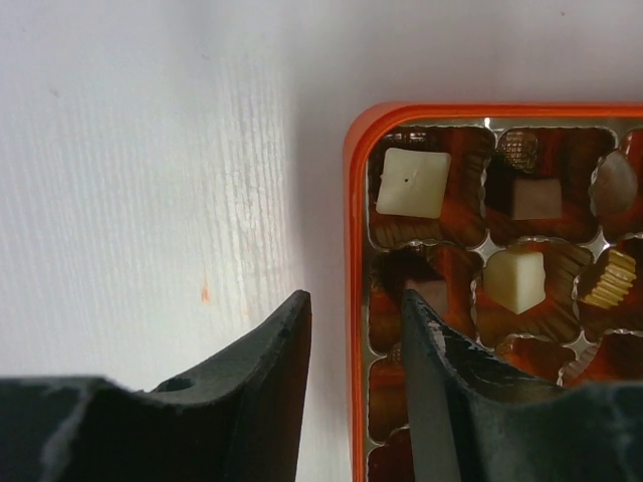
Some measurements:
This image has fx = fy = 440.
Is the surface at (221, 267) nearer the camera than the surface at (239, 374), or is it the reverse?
The surface at (239, 374)

